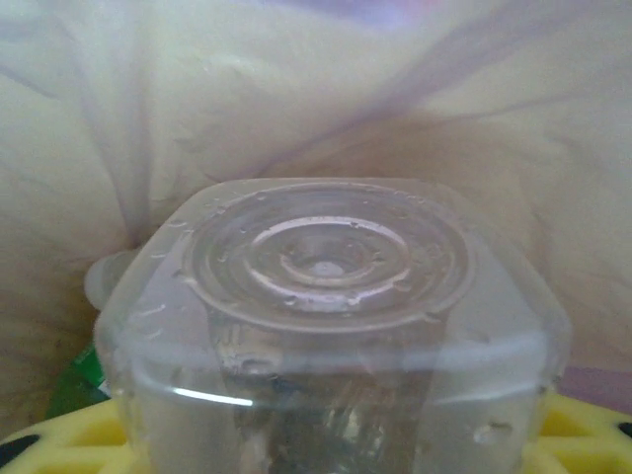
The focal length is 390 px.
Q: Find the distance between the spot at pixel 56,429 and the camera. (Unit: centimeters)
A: 6.6
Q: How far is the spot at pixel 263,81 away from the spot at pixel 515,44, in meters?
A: 0.069
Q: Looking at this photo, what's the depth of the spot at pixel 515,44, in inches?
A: 3.2
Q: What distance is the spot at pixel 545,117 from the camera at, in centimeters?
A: 9.1
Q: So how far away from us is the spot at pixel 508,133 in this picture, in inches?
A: 4.0
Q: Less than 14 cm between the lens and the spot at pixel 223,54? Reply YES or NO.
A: YES.
